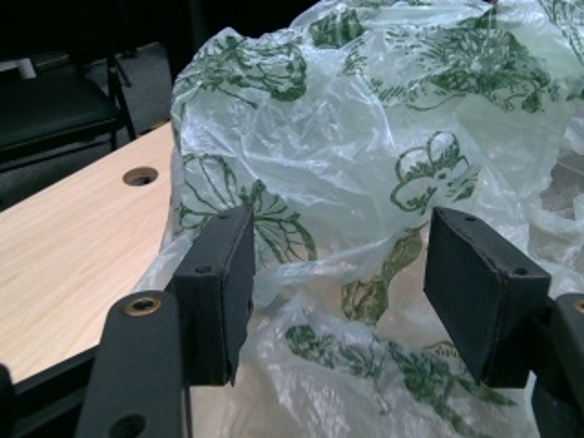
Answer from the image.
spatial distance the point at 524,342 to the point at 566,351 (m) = 0.015
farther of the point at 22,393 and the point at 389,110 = point at 389,110
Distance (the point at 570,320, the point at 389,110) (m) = 0.098
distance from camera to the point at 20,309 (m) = 0.407
